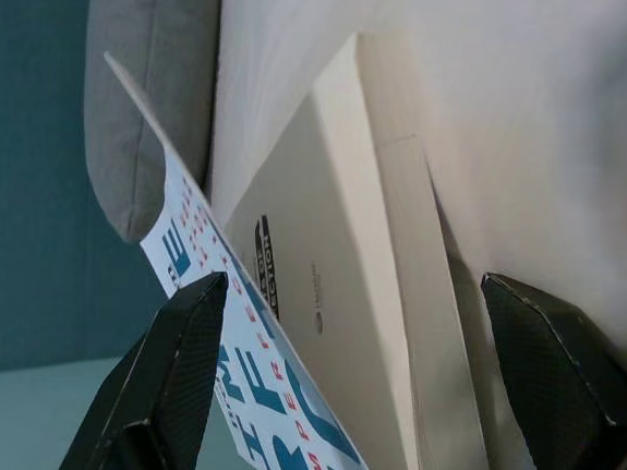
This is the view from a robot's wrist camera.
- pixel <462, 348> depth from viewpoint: 10 centimeters
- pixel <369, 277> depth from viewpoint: 11 centimeters
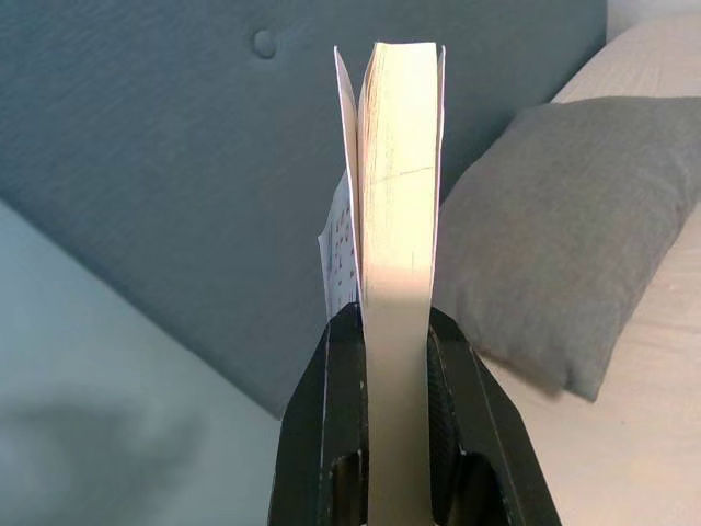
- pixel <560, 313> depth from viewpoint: 39 centimeters
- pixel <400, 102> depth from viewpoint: 9 centimeters
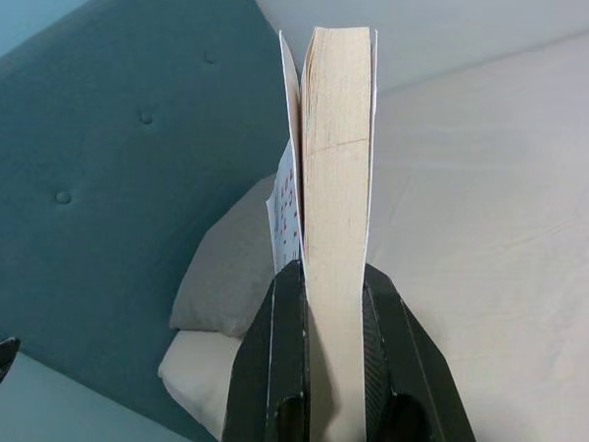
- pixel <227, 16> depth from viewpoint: 91 centimeters
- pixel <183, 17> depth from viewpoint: 84 centimeters
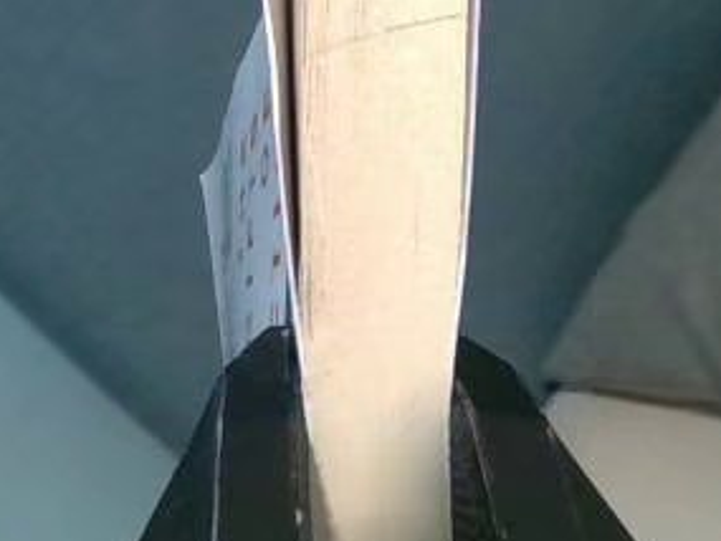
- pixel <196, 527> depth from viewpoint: 7 centimeters
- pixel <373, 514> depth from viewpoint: 8 centimeters
